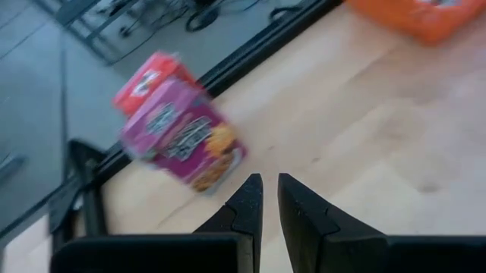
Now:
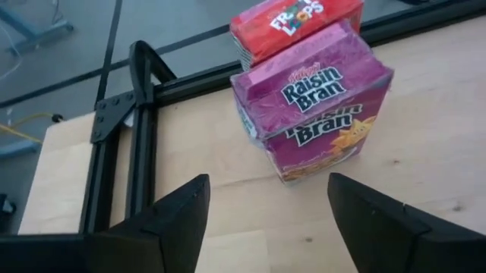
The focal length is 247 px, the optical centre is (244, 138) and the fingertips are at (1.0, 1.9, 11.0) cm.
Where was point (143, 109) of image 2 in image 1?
[88, 189]
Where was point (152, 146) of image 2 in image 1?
[102, 216]
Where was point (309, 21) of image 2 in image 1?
[152, 84]
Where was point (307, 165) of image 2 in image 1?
[203, 172]
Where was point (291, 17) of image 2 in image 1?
[142, 85]
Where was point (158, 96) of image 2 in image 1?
[98, 174]
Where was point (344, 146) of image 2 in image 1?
[221, 149]
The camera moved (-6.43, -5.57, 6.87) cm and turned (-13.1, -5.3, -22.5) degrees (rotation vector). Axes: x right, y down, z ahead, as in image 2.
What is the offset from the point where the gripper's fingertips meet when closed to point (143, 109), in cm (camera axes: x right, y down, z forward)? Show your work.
In image 1: (88, 189)
Lens distortion: small
Without the rotation = (88, 189) rotated by (13.1, 5.3, 22.5) degrees = (121, 76)
Shift in y = 76 - 109 = -33 px
Pixels from centre = 76 - 138 = -62 px
Depth = (focal length × move down - pixels from centre × move ahead) / shift = (247 × (-5.57) - (-62) × 6.87) / (-33) = (-1375.79 - (-425.94)) / (-33) = -949.85 / (-33) = 28.8 cm
Right of the camera ≈ -12.0 cm
Down from the camera ≈ -3.5 cm
Offset = (right, down, depth) - fingertips = (-12.0, -3.5, 28.8) - (1.0, 1.9, 11.0) = (-13.0, -5.4, 17.8) cm
Is that point where the fingertips would close? no
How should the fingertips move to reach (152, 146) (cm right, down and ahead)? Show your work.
In image 1: (102, 216)
Lens distortion: small
Without the rotation = (102, 216) rotated by (13.1, 5.3, 22.5) degrees = (126, 105)
Shift in y = 105 - 146 = -41 px
Pixels from centre = 105 - 138 = -33 px
Depth = (focal length × move down - pixels from centre × move ahead) / shift = (247 × (-5.57) - (-33) × 6.87) / (-41) = (-1375.79 - (-226.71)) / (-41) = -1149.08 / (-41) = 28.0 cm
Right of the camera ≈ -10.6 cm
Down from the camera ≈ 0.9 cm
Offset = (right, down, depth) - fingertips = (-10.6, 0.9, 28.0) - (1.0, 1.9, 11.0) = (-11.6, -1.0, 17.0) cm
Is that point where the fingertips would close? no
